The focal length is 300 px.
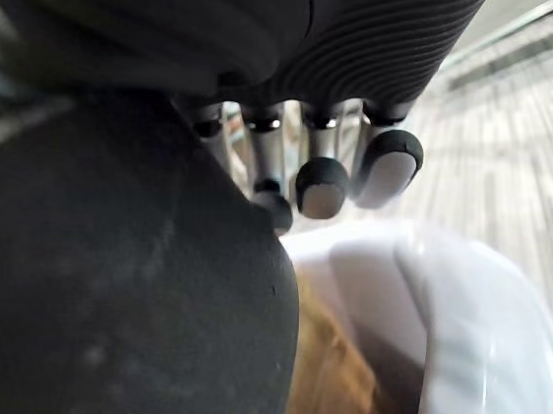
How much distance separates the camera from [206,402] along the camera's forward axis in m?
0.06

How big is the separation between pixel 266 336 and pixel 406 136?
8.8 cm

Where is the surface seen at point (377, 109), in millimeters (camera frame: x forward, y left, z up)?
(101, -34, 33)

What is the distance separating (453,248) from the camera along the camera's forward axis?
0.16m

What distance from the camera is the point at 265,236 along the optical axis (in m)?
0.08

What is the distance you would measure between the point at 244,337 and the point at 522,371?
13.7 centimetres

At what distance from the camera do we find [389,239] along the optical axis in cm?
17.1

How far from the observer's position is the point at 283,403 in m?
0.07

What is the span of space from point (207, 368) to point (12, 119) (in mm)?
52

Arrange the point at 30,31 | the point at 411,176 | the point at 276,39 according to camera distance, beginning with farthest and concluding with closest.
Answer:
the point at 411,176 > the point at 276,39 > the point at 30,31

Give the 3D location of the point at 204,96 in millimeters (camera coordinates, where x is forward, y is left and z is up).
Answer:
(91, 22, 33)

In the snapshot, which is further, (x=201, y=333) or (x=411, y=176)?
(x=411, y=176)

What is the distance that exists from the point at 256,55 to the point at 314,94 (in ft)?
0.10

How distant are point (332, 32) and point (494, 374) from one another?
0.429 feet

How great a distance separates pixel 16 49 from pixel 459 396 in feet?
0.46

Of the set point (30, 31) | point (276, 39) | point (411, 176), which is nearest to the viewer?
point (30, 31)

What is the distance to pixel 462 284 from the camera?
0.14m

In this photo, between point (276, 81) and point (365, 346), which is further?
point (365, 346)

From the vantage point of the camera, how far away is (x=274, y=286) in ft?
0.24

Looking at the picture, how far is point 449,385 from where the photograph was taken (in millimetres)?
97

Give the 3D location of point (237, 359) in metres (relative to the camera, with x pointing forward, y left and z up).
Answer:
(0.061, 0.008, -0.032)

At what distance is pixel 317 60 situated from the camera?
7.4 centimetres

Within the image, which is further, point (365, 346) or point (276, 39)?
point (365, 346)
